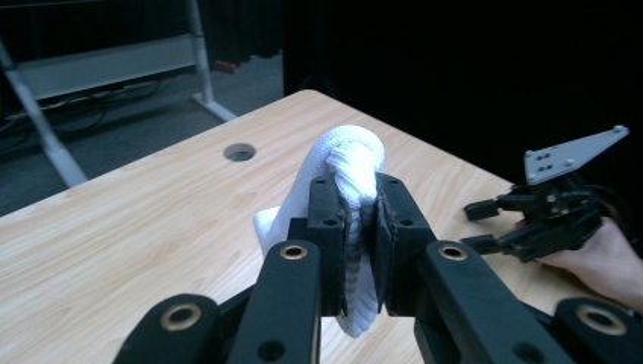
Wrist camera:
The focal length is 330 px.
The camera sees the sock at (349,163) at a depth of 10.8cm.
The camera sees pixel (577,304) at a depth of 5.8cm.
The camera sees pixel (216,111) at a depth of 172.9cm.
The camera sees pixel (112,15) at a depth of 154.9cm.
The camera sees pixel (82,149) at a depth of 146.0cm.
